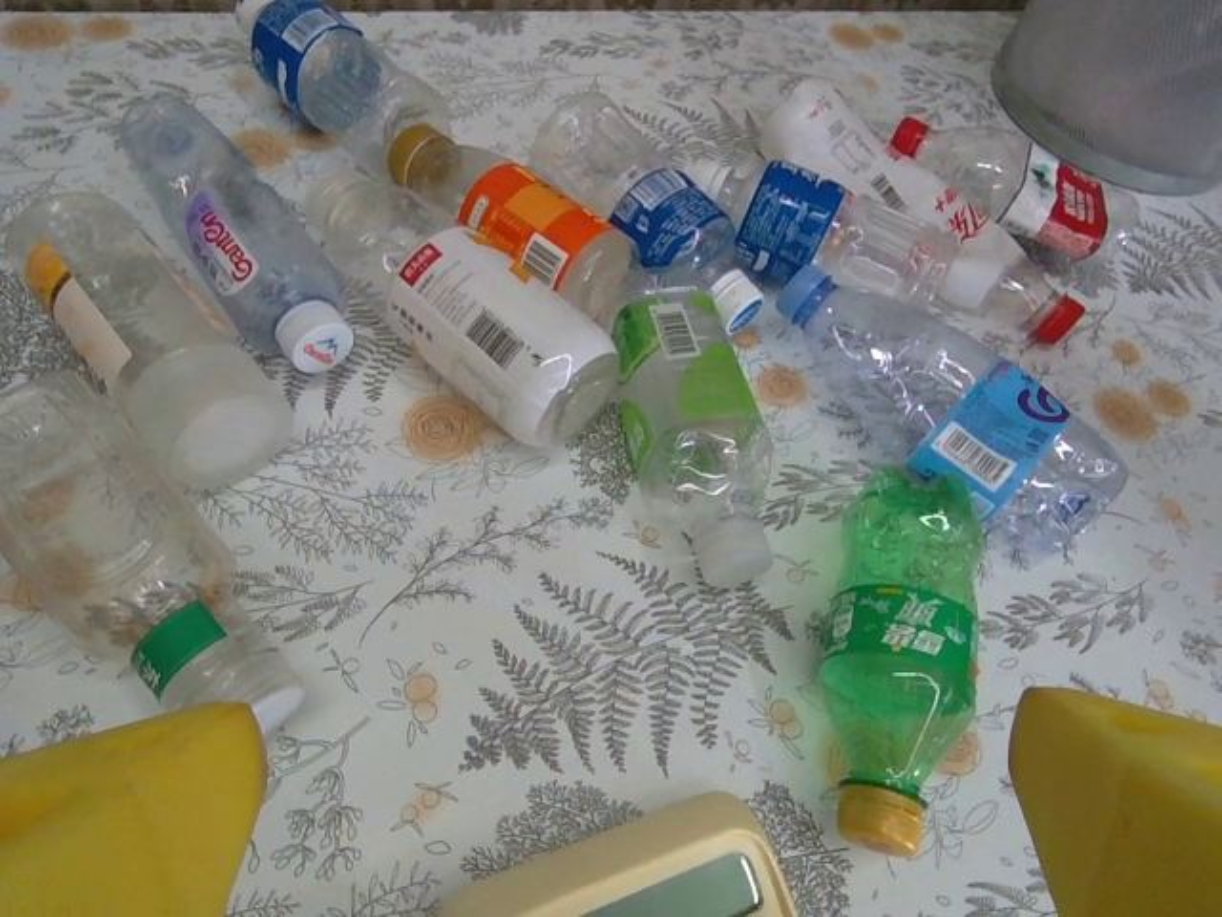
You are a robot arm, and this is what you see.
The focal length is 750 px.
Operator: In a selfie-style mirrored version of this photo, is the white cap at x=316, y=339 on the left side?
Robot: no
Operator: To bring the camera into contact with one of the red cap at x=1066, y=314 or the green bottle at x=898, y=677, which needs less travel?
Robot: the green bottle
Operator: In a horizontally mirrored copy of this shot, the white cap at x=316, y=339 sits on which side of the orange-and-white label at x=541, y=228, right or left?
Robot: right
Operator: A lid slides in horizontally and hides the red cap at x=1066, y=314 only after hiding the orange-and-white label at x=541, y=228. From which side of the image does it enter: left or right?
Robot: left
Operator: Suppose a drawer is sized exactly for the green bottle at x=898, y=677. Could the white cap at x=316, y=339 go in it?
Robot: yes
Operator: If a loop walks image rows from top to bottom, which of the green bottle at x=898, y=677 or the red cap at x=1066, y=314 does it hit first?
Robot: the red cap
